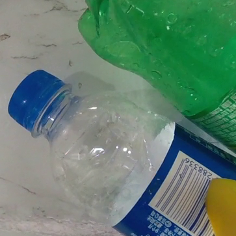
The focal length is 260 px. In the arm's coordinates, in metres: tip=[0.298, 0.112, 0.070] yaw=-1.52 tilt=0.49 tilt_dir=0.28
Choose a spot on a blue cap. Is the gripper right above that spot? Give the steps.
Blue cap: at (36, 102)
Going straight down, the gripper lands at: (98, 182)
Error right in the image: about -0.031 m
Error up in the image: about 0.033 m
Image right, in the arm's axes = (cos(yaw), sin(yaw)) = (cos(-1.52), sin(-1.52)) = (0.051, -0.999)
Image up, in the arm's axes = (-sin(yaw), cos(yaw)) = (0.999, 0.051)
Move = error right * image right + error up * image up = -0.031 * (0.051, -0.999) + 0.033 * (0.999, 0.051) = (0.031, 0.033) m
New position = tip + move = (0.298, 0.112) + (0.031, 0.033) = (0.329, 0.145) m
Length of the move = sqrt(0.031^2 + 0.033^2) = 0.045 m
Lined up (within 0.02 m)? 0.045 >= 0.02, so no
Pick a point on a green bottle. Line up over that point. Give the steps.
Green bottle: at (191, 44)
Going straight down, the gripper lands at: (98, 182)
Error right in the image: about 0.035 m
Error up in the image: about 0.053 m
Image right, in the arm's axes = (cos(yaw), sin(yaw)) = (cos(-1.52), sin(-1.52)) = (0.051, -0.999)
Image up, in the arm's axes = (-sin(yaw), cos(yaw)) = (0.999, 0.051)
Move = error right * image right + error up * image up = 0.035 * (0.051, -0.999) + 0.053 * (0.999, 0.051) = (0.055, -0.032) m
New position = tip + move = (0.298, 0.112) + (0.055, -0.032) = (0.353, 0.080) m
Length of the move = sqrt(0.055^2 + (-0.032)^2) = 0.064 m
Already lined up (within 0.02 m)? 0.064 >= 0.02, so no
